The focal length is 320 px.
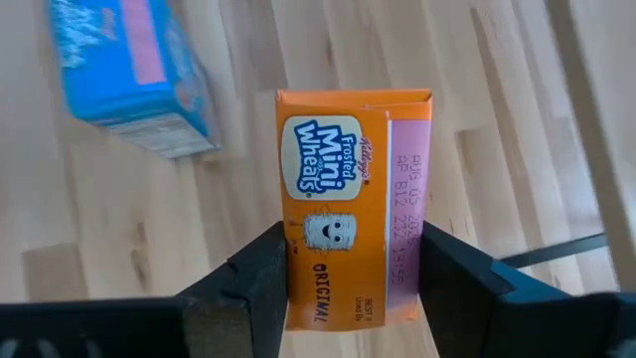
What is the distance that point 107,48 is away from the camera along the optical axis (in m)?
0.139

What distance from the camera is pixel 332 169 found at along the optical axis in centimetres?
7.8

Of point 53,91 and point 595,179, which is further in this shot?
point 595,179

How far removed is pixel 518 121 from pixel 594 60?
0.104 meters

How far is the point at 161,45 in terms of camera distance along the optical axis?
0.147 m

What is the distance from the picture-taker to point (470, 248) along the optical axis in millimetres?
82

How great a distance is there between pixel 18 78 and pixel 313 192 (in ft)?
0.992

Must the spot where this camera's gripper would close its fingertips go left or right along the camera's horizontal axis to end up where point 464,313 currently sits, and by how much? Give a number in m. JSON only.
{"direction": "right", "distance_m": 0.021}

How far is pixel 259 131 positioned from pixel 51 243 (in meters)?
0.179

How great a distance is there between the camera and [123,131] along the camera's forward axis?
0.527ft

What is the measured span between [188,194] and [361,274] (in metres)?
0.206

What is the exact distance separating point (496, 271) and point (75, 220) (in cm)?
28.8

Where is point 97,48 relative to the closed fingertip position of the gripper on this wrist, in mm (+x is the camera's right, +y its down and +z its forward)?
(-109, -76, 30)

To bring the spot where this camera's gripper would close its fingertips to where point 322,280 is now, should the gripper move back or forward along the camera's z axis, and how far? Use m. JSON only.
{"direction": "back", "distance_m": 0.023}

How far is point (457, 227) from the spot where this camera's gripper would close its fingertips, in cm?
19.7

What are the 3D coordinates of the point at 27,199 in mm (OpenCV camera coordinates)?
(-225, 15, 242)

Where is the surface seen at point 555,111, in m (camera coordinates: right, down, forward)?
(0.214, -0.063, 0.295)

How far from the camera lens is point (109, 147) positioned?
0.825 feet

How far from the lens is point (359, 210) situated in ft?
0.266

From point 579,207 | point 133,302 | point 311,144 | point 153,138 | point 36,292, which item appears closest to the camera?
point 133,302

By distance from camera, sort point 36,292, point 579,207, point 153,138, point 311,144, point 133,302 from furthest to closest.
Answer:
point 579,207 > point 36,292 > point 153,138 > point 311,144 > point 133,302

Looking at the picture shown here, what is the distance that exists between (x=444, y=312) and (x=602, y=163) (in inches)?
12.48

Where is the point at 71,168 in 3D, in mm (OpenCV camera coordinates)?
(-196, -9, 247)

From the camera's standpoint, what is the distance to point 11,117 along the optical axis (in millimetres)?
246

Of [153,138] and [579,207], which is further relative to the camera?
[579,207]

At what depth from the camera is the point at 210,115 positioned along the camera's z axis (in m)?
0.240

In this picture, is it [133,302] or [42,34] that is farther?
[42,34]
